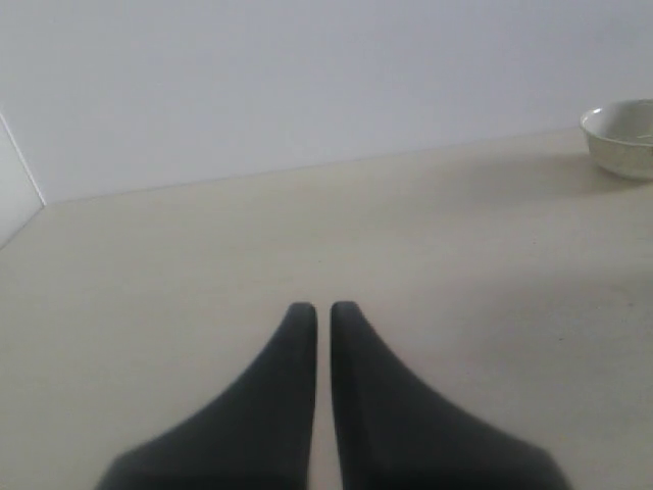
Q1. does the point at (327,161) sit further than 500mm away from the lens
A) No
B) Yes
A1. B)

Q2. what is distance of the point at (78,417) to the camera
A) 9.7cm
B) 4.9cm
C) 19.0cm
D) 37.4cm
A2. D)

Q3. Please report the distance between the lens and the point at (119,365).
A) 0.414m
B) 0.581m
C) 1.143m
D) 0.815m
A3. A)

